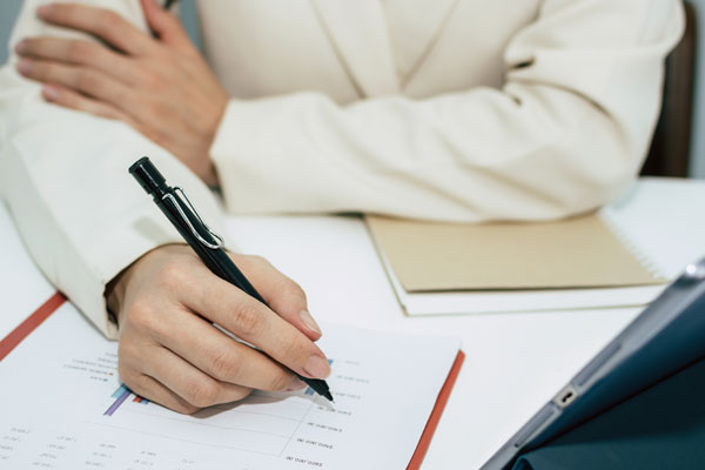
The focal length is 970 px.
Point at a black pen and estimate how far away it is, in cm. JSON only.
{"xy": [200, 239], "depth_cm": 41.2}
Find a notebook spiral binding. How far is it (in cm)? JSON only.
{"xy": [631, 243], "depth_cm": 56.3}
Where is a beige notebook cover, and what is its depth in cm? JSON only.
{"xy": [508, 254], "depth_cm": 54.1}
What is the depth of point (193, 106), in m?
0.604
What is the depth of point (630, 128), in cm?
57.1
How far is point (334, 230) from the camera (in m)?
0.577
